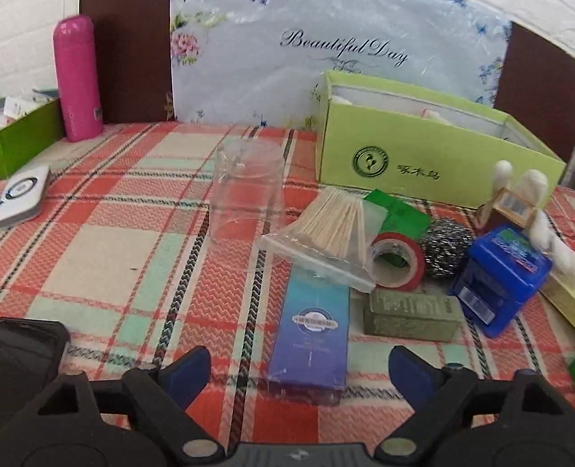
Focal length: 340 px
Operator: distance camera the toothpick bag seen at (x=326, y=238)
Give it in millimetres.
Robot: 219 millimetres.
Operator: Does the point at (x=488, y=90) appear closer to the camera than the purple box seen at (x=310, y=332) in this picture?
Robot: Nope.
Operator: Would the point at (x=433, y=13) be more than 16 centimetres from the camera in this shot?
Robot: Yep.
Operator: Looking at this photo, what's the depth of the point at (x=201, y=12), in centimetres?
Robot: 38.1 centimetres.
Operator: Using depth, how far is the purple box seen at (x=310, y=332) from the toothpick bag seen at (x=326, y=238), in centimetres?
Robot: 6.9 centimetres.
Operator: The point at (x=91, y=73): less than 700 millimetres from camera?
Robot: Yep.
